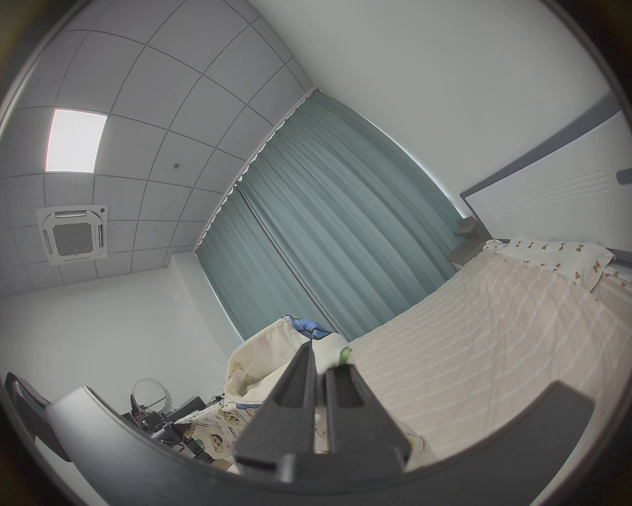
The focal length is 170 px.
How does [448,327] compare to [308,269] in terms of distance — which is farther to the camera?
[308,269]

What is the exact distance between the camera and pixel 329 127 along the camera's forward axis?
1.661m

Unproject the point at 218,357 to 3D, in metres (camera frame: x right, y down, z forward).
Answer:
(-1.519, 1.616, 2.170)

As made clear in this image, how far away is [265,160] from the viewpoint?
203.9cm

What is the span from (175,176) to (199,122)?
0.691m

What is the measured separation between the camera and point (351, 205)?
167.0 centimetres

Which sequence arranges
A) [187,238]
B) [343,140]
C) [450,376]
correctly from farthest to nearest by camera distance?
[187,238] → [343,140] → [450,376]

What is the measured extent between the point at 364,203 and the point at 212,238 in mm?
2431

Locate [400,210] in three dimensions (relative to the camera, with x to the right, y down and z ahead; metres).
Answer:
(0.808, -0.409, 1.497)

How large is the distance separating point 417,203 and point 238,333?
3.089 m

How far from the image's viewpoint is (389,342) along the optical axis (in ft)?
3.347

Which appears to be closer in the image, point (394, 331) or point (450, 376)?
point (450, 376)

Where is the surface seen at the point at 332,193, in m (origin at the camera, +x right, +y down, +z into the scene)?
(0.180, -0.629, 1.734)

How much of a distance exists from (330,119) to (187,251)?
10.434 feet

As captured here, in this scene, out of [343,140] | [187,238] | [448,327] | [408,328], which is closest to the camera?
[448,327]

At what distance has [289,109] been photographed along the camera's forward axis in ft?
5.817

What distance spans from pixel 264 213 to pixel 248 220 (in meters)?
0.291

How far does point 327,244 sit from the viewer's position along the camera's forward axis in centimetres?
181.4

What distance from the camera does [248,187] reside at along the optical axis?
2.189 meters

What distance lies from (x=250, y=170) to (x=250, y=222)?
2.447 feet

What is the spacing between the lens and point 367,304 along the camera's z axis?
67.15 inches

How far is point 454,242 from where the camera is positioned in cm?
133.4

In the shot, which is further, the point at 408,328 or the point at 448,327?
the point at 408,328
